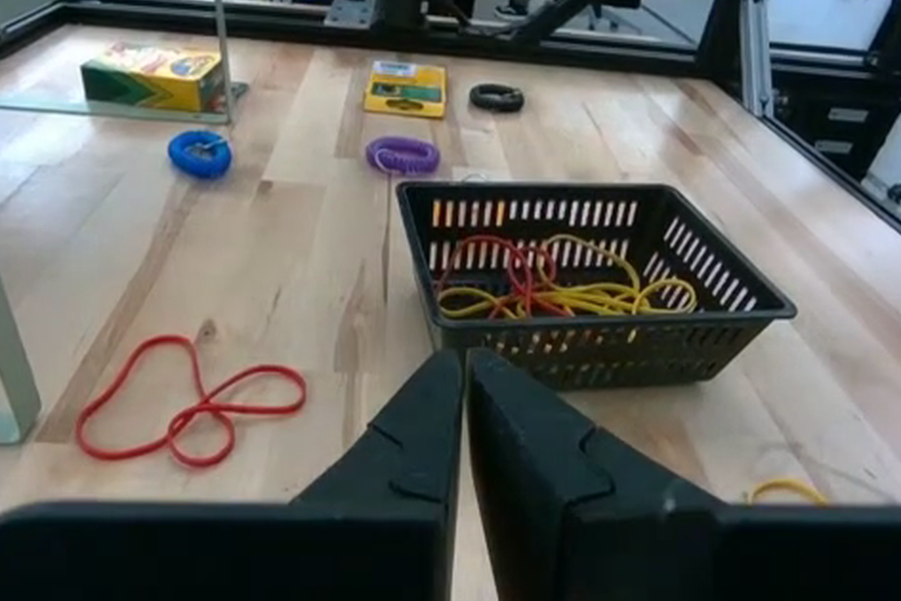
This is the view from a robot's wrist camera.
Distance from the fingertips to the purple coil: 36.9 centimeters.
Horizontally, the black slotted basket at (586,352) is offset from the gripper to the right.
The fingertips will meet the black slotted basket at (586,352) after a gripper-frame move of 6.4 centimeters to the right, 6.8 centimeters down and 13.5 centimeters forward.
